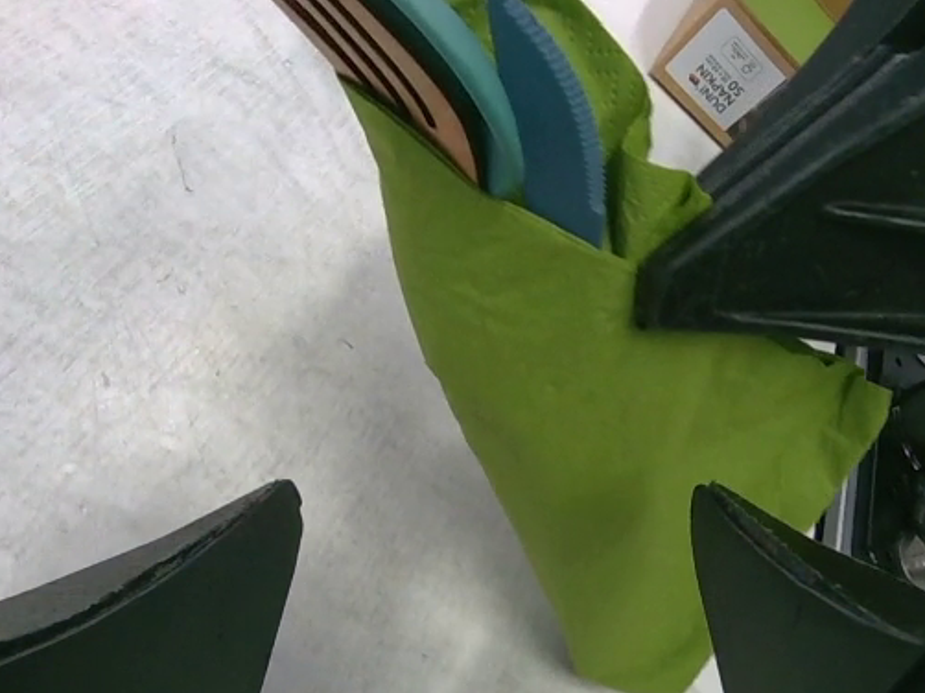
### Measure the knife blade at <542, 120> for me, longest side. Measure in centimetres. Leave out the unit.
3.5

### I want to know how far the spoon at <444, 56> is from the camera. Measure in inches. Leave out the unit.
3.7

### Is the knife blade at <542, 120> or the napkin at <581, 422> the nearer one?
knife blade

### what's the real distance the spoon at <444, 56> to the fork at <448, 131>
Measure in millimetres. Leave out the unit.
16

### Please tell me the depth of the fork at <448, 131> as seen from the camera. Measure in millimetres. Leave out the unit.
109

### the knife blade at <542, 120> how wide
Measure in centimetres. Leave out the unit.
1.1

